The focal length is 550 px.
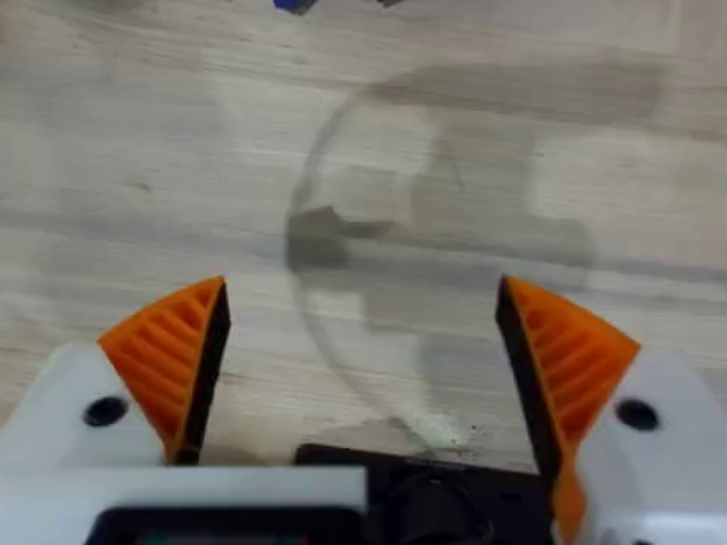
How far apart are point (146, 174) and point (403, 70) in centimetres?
17.5

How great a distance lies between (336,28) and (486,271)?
7.00 inches

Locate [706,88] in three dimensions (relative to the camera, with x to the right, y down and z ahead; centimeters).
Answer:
(20.4, -11.0, 32.9)

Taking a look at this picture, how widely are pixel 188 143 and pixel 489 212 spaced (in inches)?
7.70

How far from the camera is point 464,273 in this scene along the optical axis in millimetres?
364

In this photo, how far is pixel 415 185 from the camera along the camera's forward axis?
350 mm

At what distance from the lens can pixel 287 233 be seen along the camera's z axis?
1.183 feet

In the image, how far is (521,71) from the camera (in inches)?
12.99

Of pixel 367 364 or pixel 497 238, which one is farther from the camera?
pixel 367 364

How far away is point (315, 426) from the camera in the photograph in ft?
1.30

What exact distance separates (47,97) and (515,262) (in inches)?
12.36

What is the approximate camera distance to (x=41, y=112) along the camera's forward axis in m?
0.34

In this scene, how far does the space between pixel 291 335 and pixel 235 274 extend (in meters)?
0.06

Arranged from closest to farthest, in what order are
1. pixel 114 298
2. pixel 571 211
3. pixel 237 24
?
pixel 237 24, pixel 571 211, pixel 114 298

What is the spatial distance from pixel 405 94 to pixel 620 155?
0.14 meters

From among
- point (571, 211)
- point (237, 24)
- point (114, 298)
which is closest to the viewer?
point (237, 24)

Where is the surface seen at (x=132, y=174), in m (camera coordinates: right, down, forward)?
(-0.148, -0.063, 0.353)

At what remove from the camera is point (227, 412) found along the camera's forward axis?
0.40 m

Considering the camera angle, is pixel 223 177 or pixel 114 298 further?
pixel 114 298

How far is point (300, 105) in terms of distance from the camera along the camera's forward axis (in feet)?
1.11

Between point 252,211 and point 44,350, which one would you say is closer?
point 252,211

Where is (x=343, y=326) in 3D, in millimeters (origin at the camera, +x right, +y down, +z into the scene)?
(-14, 36, 377)

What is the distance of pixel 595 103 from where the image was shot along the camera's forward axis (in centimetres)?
33.4
